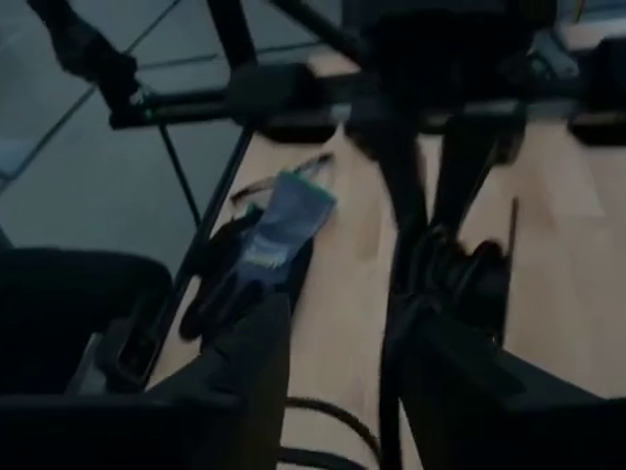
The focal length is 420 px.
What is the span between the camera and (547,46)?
54.5 centimetres

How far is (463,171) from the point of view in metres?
0.17

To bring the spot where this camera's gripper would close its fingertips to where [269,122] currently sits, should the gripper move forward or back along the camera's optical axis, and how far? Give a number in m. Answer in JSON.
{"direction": "forward", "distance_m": 0.091}

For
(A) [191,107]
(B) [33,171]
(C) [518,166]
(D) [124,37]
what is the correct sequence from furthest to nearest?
(D) [124,37] → (B) [33,171] → (A) [191,107] → (C) [518,166]

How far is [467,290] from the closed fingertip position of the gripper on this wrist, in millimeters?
82

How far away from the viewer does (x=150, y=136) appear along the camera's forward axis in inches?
85.03

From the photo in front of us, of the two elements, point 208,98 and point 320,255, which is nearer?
point 320,255

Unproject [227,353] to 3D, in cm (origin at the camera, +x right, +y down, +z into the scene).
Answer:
(-1.4, 2.0, 7.0)

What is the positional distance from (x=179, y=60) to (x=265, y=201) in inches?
97.90

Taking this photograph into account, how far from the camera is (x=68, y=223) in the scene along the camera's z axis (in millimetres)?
1812

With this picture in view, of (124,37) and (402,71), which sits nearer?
(402,71)

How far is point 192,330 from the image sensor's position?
0.36 meters

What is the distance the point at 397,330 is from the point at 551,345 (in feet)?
1.00

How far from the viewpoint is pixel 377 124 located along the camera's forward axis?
180mm

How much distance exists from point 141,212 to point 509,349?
5.514 ft

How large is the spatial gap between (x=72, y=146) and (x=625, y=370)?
2.56 m

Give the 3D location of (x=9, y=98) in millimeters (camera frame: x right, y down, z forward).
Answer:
(-2136, -960, 2891)

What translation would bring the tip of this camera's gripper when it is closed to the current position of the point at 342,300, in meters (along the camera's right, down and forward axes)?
(0.021, 0.044, 0.297)

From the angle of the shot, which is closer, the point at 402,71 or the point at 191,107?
the point at 402,71

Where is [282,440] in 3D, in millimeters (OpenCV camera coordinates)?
(-24, 161, 330)

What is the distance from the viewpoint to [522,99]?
0.535 ft

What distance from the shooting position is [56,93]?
2801 millimetres

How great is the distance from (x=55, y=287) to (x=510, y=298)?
26.05 inches

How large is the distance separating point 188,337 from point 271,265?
10.2 centimetres

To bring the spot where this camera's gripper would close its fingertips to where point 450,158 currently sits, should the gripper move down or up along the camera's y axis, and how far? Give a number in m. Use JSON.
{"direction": "up", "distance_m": 0.050}

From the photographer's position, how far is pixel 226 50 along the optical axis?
58.5cm

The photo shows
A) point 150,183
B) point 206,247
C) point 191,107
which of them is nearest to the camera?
point 206,247
